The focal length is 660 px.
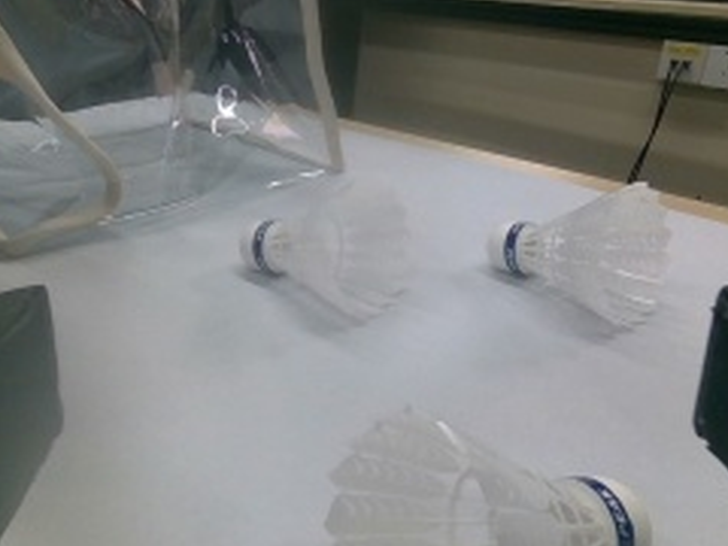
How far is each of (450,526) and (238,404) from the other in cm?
9.6

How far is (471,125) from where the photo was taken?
5.703 feet

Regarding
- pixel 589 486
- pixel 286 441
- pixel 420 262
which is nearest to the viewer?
pixel 589 486

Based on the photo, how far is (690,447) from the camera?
0.230 m

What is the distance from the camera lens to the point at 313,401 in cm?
23.9

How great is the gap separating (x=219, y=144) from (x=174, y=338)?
0.189 metres

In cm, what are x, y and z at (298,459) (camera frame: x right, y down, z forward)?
(-2.1, 6.0, 21.1)

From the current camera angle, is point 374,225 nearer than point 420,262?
Yes

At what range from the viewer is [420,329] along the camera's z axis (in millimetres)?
290

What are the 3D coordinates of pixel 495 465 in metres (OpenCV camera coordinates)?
(0.026, 0.038, 0.134)

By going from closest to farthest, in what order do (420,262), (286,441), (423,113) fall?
(286,441) < (420,262) < (423,113)

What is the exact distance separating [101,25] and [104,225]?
11.3cm

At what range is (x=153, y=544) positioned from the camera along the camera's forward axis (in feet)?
0.582

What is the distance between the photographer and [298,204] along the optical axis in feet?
1.368

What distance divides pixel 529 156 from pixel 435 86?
0.314m

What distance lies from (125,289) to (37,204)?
0.411 feet

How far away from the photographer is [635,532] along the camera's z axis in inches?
6.59

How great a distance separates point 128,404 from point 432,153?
368 mm

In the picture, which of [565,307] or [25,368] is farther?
[565,307]

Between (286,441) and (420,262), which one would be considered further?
(420,262)

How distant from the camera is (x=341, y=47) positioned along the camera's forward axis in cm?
142.9

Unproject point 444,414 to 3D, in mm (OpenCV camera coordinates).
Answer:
(28, 50, 238)

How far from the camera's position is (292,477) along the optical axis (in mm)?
204
